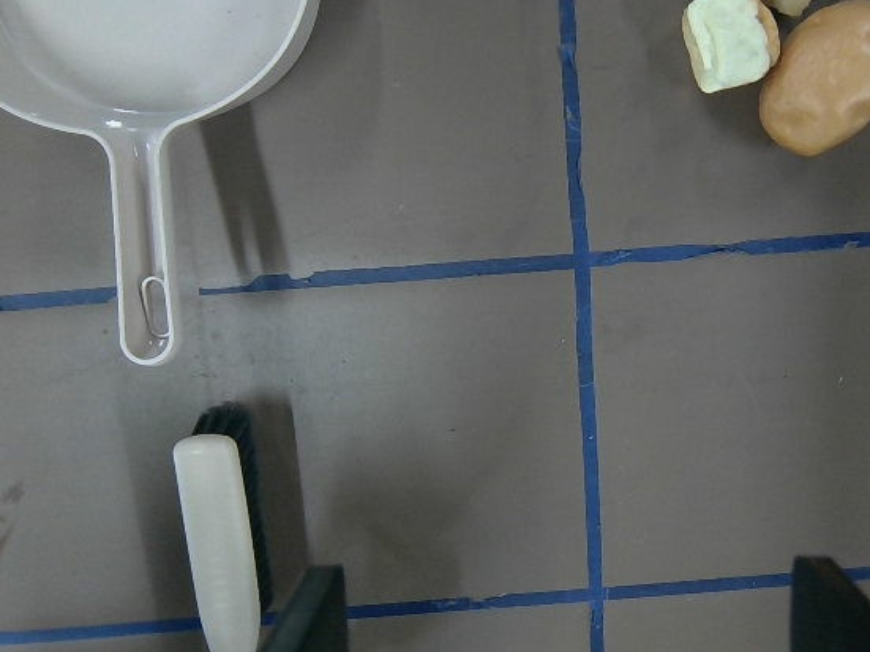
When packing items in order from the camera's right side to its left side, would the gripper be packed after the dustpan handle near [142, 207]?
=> no
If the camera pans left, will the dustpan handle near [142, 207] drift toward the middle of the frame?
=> yes
